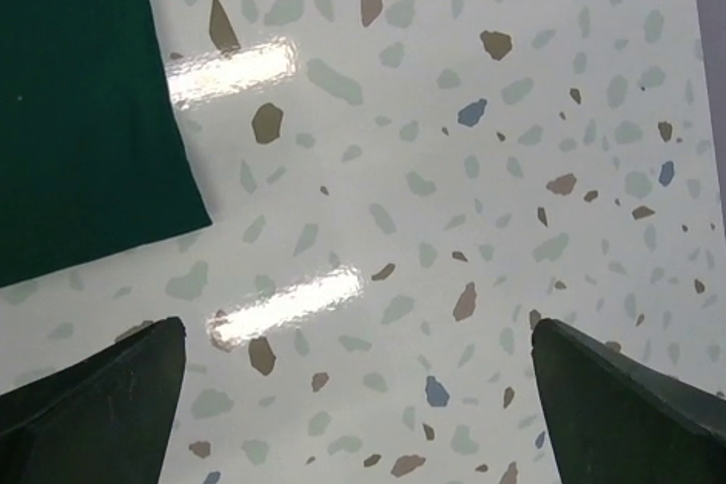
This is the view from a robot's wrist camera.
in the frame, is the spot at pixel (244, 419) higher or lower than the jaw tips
Lower.
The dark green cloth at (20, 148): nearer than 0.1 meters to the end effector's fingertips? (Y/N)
N.
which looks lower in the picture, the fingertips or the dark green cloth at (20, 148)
The fingertips.
